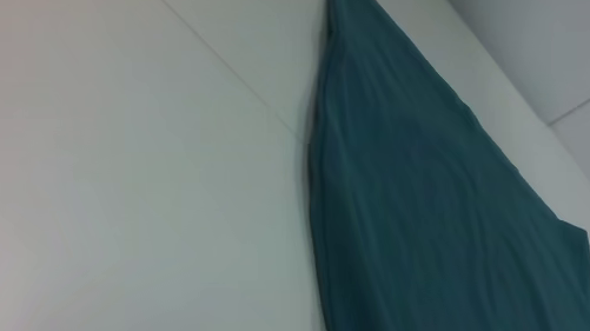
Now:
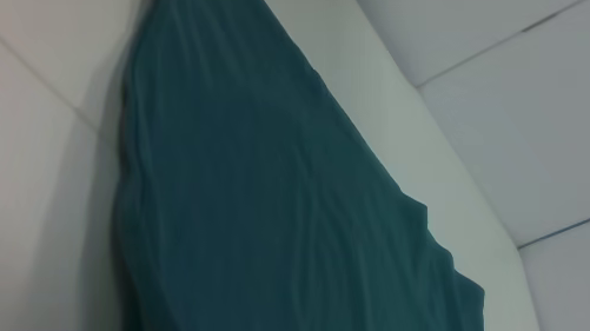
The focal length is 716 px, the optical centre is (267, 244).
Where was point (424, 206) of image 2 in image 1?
[583, 231]
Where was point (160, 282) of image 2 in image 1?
[379, 276]
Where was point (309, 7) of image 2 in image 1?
[446, 51]
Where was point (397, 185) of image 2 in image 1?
[552, 212]
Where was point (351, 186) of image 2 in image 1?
[513, 210]
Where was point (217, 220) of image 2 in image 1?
[411, 230]
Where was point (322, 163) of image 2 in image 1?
[484, 187]
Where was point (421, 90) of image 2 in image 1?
[553, 127]
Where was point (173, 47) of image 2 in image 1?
[353, 78]
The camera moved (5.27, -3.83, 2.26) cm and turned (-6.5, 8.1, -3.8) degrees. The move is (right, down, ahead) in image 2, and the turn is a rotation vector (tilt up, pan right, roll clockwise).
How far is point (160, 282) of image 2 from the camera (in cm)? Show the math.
Match in image 1: (379, 276)
Lens distortion: small
With the camera's turn undone = (379, 276) rotated by (6.5, -8.1, 3.8) degrees = (277, 199)
Shift in x = 277 - 160 = 117 px
Pixels from centre = 277 - 267 = 10 px
Depth = (focal length * move right - pixels from centre * move ahead) / shift = (716 * 5.27 - 10 * 2.26) / 117 = (3773.32 - 22.6) / 117 = 3750.72 / 117 = 32.1 cm
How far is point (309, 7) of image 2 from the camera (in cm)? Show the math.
Match in image 1: (446, 51)
Lens distortion: small
With the camera's turn undone = (446, 51) rotated by (6.5, -8.1, 3.8) degrees = (361, -24)
Shift in x = 361 - 309 = 52 px
Pixels from centre = 361 - 267 = 94 px
Depth = (focal length * move right - pixels from centre * move ahead) / shift = (716 * 5.27 - 94 * 2.26) / 52 = (3773.32 - 212.44) / 52 = 3560.88 / 52 = 68.5 cm
